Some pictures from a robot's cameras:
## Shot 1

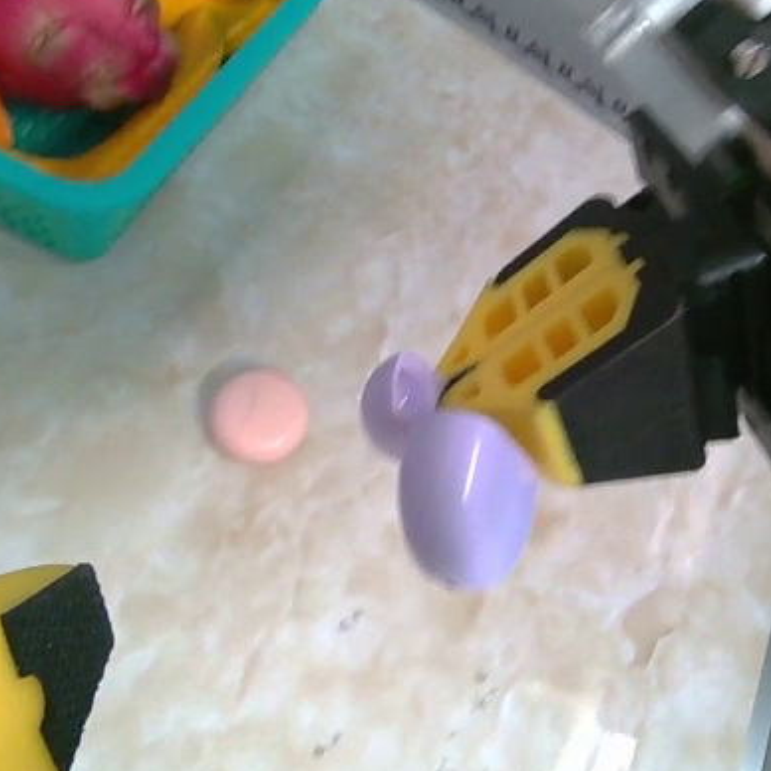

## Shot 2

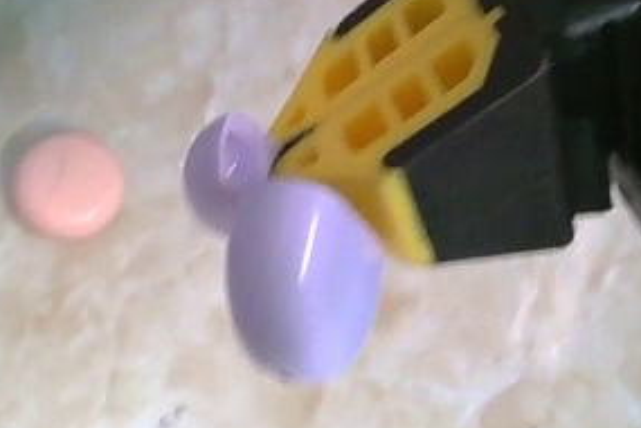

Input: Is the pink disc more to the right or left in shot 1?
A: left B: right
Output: A
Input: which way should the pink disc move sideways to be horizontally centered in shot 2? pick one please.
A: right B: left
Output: A
